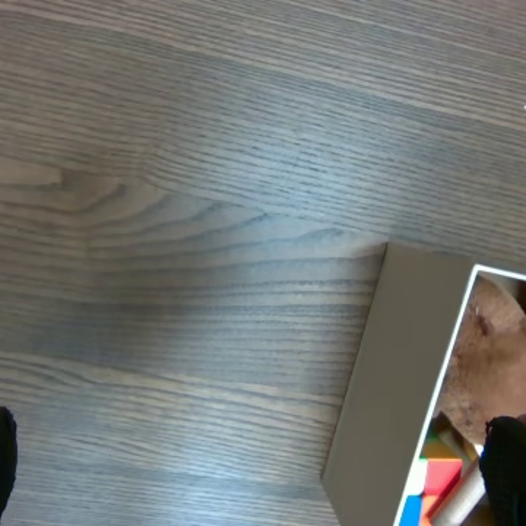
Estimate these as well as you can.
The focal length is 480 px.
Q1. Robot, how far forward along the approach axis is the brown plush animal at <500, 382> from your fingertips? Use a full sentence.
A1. Along where the gripper points, the separation between its tips and the brown plush animal at <500, 382> is 11.8 cm.

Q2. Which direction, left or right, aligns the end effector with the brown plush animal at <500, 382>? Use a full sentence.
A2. The lateral correction needed for the brown plush animal at <500, 382> is to the right.

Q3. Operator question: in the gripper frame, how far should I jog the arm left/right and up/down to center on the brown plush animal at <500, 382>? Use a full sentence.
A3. Aligning the claw with the brown plush animal at <500, 382> in the gripper's frame takes 12.5 cm right and 8.6 cm down.

